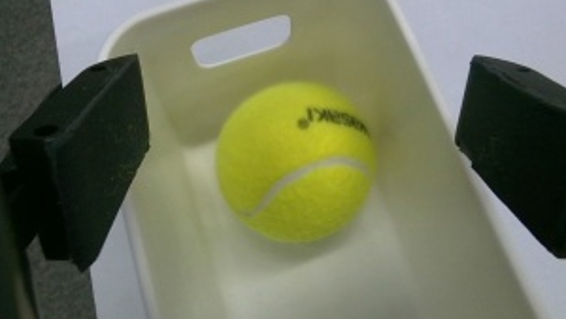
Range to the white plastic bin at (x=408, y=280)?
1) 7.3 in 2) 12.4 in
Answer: 1
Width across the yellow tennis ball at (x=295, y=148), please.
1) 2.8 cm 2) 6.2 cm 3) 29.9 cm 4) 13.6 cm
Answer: 2
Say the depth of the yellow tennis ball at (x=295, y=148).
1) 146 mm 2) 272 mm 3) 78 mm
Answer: 1
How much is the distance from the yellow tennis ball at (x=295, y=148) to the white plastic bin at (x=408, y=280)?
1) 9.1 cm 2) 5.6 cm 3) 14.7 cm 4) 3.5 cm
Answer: 1
